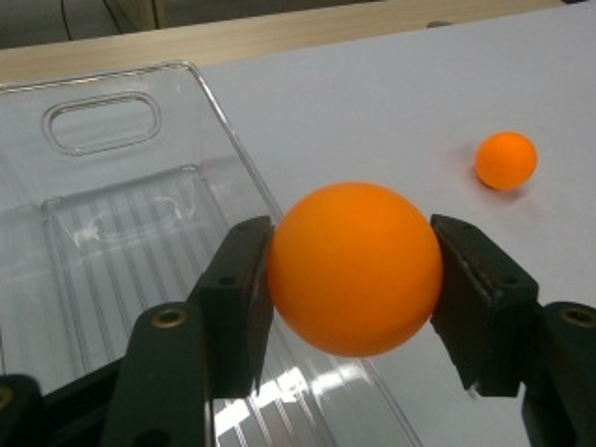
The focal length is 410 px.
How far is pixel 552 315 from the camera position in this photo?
6.3 centimetres

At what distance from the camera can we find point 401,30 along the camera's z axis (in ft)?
1.474

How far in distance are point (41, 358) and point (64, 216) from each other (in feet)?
0.263

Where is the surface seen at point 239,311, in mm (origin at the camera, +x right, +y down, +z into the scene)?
(-10, 15, 70)

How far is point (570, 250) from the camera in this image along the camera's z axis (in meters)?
0.262

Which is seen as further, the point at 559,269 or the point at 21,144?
the point at 559,269

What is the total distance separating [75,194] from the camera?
24.1 centimetres

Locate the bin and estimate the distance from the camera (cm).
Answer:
(64, 215), 23.2 cm

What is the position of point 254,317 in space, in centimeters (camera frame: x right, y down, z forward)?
(-0.8, 1.7, 7.5)

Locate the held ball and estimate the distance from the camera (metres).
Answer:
[354, 269], 0.069 metres

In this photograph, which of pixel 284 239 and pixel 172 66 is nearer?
pixel 284 239

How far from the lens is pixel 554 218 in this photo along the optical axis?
0.910 feet

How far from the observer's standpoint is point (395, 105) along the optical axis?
33.2 cm

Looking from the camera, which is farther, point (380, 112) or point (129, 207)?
point (380, 112)

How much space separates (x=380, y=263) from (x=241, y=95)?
0.273 metres

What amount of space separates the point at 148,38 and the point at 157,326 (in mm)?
387

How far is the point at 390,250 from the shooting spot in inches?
2.74

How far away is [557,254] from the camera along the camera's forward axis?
10.18 inches

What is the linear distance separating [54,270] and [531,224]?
0.962 feet
